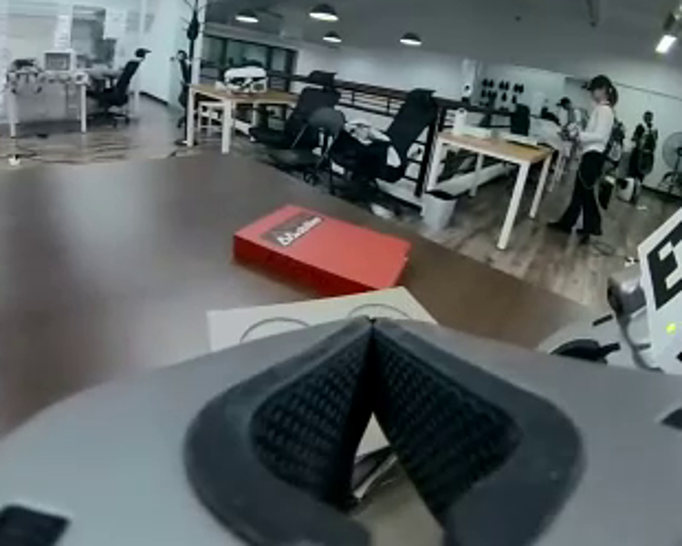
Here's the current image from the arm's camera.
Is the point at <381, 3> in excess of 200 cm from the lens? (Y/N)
Y.
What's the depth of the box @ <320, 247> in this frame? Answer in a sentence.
It's roughly 51 cm from the lens.
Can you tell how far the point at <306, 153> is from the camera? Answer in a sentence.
That's 247 cm.
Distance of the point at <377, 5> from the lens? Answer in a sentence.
It's about 383 cm away.
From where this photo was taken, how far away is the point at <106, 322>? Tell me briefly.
36 cm.
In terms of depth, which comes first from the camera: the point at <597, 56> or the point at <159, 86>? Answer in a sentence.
It's the point at <597, 56>.
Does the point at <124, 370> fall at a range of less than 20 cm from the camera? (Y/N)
N.
